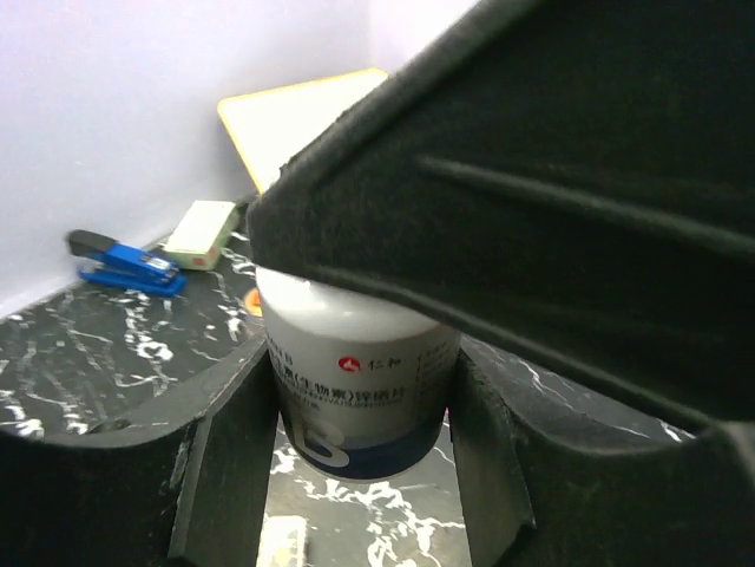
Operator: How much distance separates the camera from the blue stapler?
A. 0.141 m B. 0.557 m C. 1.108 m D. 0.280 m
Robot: B
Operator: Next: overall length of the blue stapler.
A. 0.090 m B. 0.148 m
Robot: B
